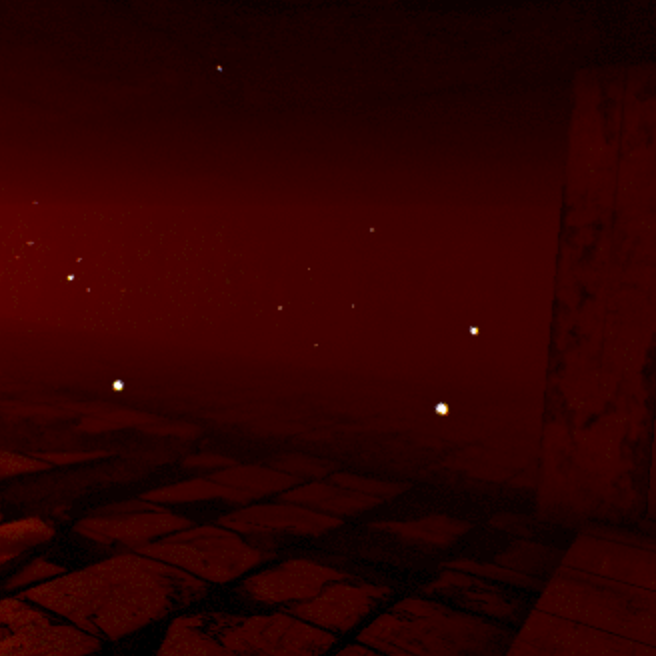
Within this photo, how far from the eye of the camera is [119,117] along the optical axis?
20.1 ft

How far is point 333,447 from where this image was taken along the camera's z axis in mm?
4941

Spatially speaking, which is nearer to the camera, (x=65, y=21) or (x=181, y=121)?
(x=65, y=21)

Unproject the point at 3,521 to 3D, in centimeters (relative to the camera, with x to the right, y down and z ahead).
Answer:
(-154, 90, 302)

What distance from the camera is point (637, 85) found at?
3722mm

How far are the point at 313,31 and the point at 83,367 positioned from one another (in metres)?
5.68

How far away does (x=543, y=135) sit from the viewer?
5.32 m

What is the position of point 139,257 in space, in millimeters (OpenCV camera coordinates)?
(-3797, -1454, 12577)

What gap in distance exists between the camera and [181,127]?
19.9 feet

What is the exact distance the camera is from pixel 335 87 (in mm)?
4563

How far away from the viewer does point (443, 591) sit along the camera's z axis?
2.86 metres

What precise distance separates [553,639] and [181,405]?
4284mm

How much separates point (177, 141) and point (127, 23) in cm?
290

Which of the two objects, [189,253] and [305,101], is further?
[189,253]

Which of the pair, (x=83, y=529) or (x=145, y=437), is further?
(x=145, y=437)

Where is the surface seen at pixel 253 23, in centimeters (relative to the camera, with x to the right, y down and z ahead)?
(-43, -174, 351)

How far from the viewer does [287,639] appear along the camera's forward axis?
7.55ft

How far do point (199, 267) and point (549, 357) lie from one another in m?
8.80

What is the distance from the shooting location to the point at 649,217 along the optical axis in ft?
12.1

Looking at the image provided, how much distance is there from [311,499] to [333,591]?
1227 mm

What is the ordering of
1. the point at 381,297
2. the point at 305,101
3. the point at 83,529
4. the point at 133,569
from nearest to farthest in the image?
the point at 133,569
the point at 83,529
the point at 305,101
the point at 381,297

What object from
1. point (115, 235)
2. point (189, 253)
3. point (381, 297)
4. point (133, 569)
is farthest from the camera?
point (115, 235)

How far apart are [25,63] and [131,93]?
0.88m
